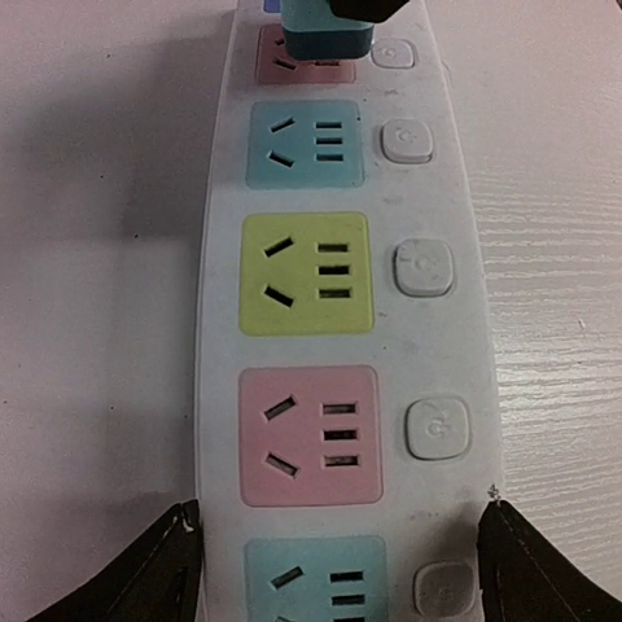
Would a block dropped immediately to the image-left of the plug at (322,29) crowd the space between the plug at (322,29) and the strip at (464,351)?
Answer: no
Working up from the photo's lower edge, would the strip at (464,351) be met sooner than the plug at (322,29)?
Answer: yes
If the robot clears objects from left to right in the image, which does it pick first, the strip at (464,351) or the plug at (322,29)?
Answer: the plug
